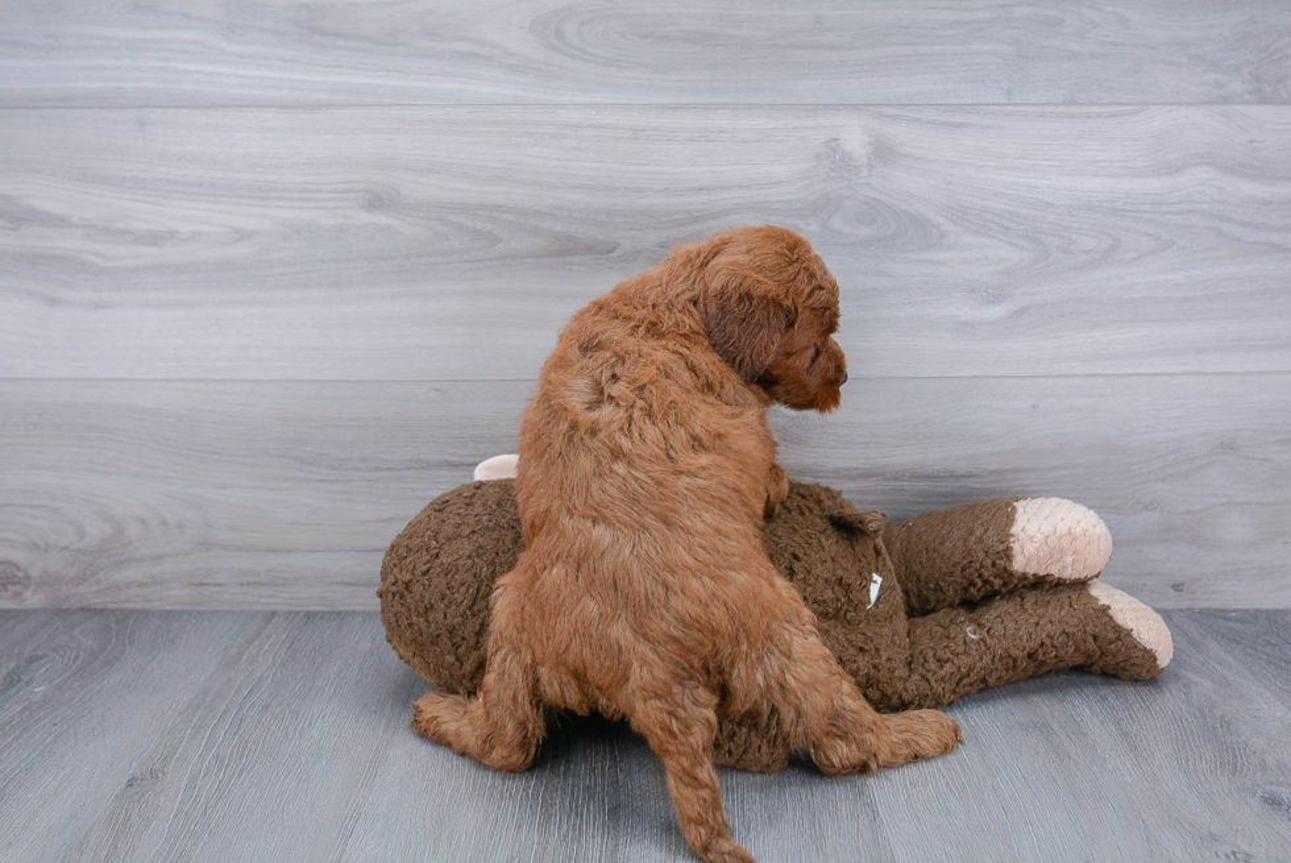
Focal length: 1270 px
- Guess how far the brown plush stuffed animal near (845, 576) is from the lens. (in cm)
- The depth is 75.8 cm.
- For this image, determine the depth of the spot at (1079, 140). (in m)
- Roughly 0.840 m.
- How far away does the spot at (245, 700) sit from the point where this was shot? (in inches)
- Maybe 31.6 in.
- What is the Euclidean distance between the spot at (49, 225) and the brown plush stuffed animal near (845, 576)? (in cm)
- Looks like 59.1 cm.
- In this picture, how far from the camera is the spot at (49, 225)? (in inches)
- Somewhere near 34.5 in.
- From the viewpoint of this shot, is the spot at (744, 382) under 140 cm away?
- Yes
